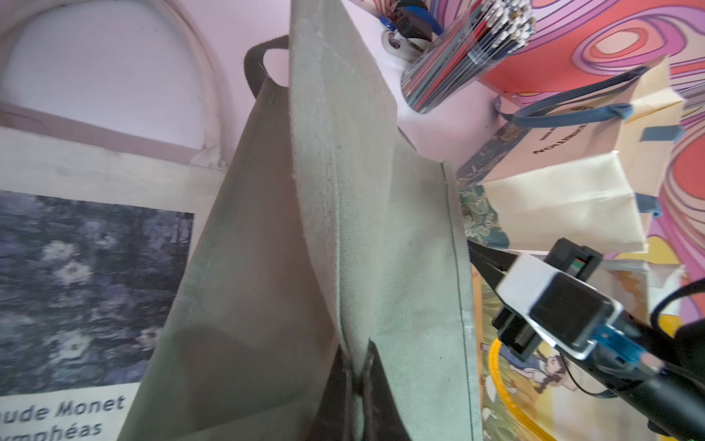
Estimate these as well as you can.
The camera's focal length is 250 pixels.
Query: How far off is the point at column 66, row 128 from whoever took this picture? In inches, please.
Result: 9.7 inches
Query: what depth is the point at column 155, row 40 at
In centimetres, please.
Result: 28.8 centimetres
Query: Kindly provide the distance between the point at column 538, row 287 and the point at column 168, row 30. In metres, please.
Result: 0.440 metres
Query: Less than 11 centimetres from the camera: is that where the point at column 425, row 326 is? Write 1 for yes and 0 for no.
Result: 0
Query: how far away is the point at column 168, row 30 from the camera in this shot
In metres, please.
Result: 0.294 metres
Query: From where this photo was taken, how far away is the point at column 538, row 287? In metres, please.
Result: 0.146 metres
